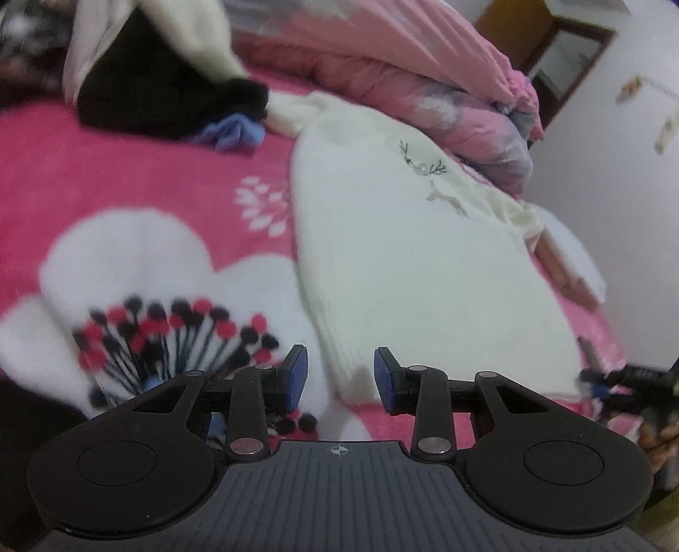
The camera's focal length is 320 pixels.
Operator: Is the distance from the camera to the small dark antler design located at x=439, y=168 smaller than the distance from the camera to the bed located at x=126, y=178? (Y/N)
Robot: N.
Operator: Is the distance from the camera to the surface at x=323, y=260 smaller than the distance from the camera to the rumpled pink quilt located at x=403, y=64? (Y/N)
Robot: Y.
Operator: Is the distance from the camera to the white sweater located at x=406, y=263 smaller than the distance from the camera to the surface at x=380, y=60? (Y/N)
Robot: Y.
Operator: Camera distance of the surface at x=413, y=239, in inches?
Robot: About 13 inches.
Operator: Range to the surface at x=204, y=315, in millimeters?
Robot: About 157 millimeters.
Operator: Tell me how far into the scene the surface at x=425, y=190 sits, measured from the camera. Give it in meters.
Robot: About 0.45 meters.
